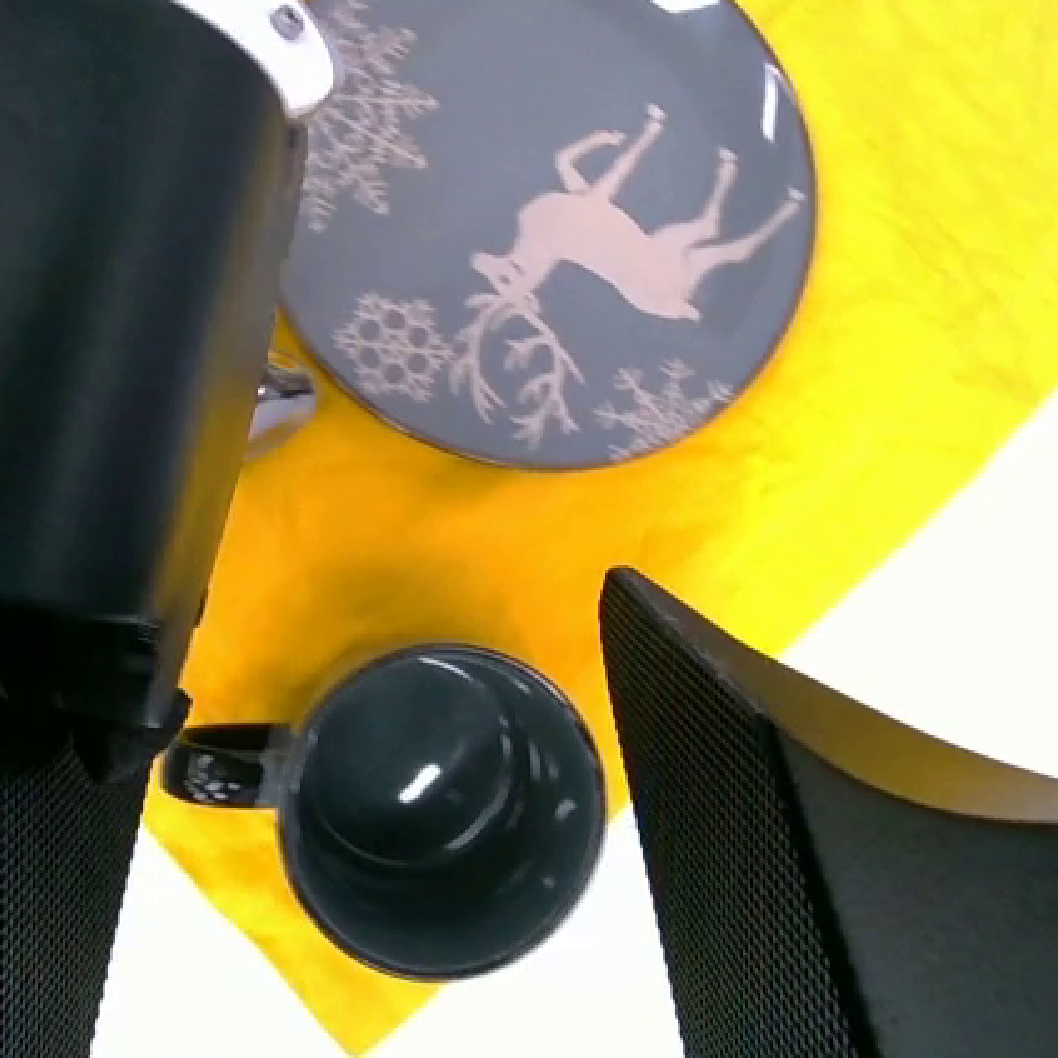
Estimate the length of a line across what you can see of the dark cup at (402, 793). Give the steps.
Real span ~ 8.6 cm
Endpoints: (303, 903), (520, 665)
Span in the image = sqrt((520 - 303)**2 + (903 - 665)**2) = 322 px
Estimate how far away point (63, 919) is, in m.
0.10
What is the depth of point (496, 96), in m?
0.37
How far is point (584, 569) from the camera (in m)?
0.36
